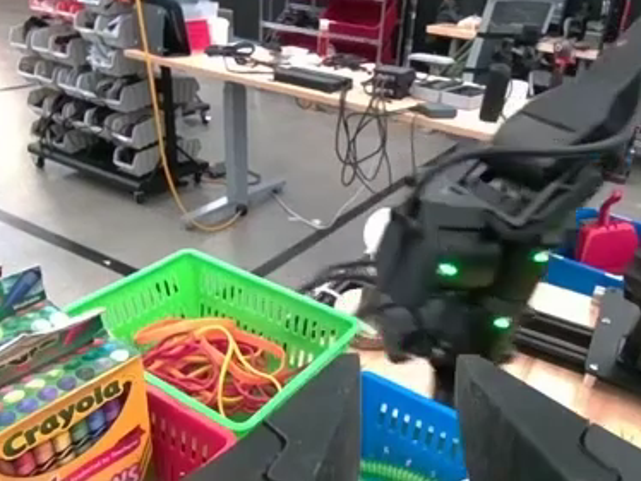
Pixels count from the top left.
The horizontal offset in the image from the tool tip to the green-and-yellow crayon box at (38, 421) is 5.2 inches left.
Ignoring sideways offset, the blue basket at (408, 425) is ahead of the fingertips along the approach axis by 6.1 inches.
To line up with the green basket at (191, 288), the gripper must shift left.
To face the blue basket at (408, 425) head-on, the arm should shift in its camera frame down.
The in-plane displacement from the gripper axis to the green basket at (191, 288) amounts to 5.3 inches left and 3.3 inches down.
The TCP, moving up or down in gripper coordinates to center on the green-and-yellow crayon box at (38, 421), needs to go 2.5 inches down.
